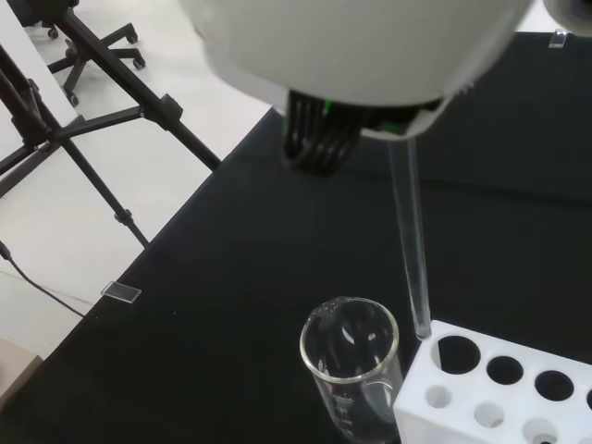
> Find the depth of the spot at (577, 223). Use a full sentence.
The depth of the spot at (577, 223) is 53.7 cm.
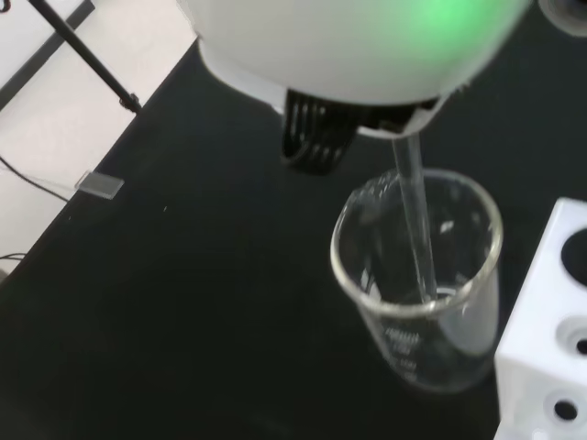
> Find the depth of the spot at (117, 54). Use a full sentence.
The depth of the spot at (117, 54) is 202.8 cm.
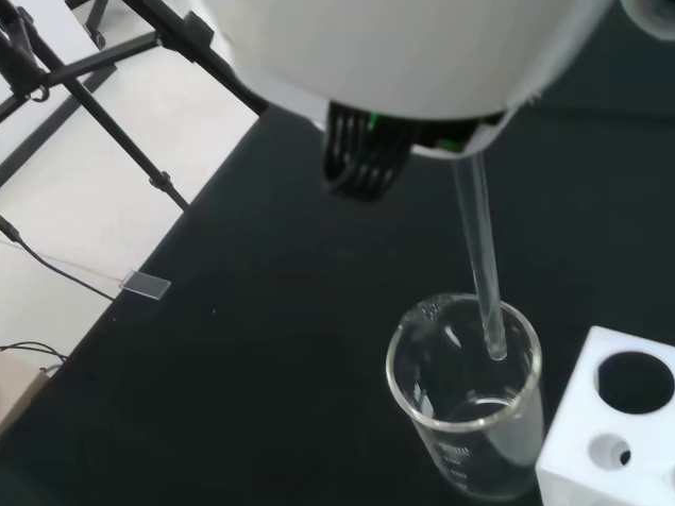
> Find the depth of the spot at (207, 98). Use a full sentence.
The depth of the spot at (207, 98) is 209.0 cm.
